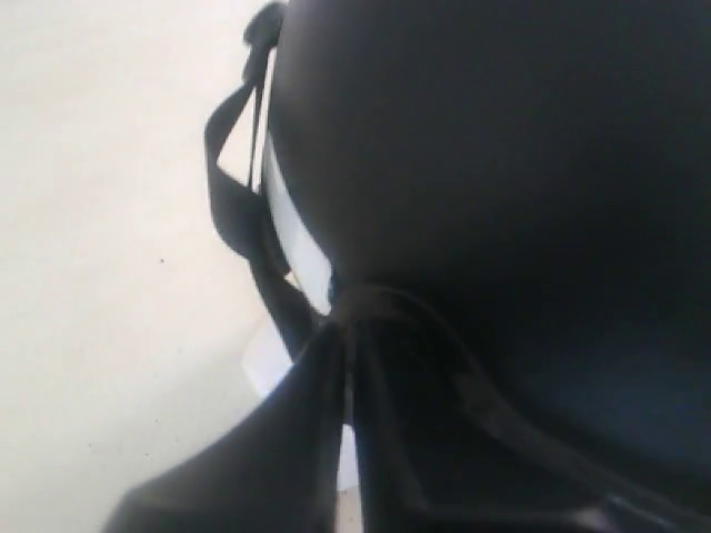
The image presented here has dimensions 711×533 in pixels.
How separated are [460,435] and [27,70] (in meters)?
0.560

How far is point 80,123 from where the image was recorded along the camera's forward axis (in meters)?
0.492

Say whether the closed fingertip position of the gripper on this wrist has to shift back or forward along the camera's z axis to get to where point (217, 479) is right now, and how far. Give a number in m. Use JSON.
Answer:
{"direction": "back", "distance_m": 0.061}

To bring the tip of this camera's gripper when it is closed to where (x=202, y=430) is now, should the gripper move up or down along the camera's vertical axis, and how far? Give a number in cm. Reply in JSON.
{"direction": "down", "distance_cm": 10.7}

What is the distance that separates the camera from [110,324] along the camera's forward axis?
0.424 m

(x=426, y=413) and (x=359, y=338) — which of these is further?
(x=359, y=338)

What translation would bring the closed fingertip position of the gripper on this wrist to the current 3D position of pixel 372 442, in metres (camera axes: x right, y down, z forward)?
(0.001, 0.000, -0.033)

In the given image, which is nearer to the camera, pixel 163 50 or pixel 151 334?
pixel 151 334

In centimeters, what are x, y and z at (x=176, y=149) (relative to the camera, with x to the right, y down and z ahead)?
(-16.3, -8.5, 50.5)

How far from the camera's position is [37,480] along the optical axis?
1.209 feet

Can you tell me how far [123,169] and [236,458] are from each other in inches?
18.39

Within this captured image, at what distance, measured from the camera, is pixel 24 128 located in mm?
477

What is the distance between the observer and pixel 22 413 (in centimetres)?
38.3

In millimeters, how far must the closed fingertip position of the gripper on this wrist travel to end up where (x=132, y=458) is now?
333

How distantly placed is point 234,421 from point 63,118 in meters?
0.306

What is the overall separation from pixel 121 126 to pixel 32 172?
8.4cm

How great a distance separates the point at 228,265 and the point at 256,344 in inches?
3.21

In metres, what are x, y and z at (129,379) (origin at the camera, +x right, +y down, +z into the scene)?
(-0.166, 0.102, 0.410)

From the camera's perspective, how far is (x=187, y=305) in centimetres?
44.4

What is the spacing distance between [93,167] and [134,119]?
6.2cm

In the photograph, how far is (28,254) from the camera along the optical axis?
0.431 metres

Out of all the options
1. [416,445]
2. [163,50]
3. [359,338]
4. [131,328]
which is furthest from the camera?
[163,50]

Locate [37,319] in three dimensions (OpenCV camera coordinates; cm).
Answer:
(-23.6, 5.8, 41.2)

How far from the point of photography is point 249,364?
0.416m

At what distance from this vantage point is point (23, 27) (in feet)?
1.709

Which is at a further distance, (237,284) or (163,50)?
(163,50)

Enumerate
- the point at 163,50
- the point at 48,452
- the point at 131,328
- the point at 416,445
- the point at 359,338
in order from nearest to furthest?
the point at 416,445 < the point at 359,338 < the point at 48,452 < the point at 131,328 < the point at 163,50
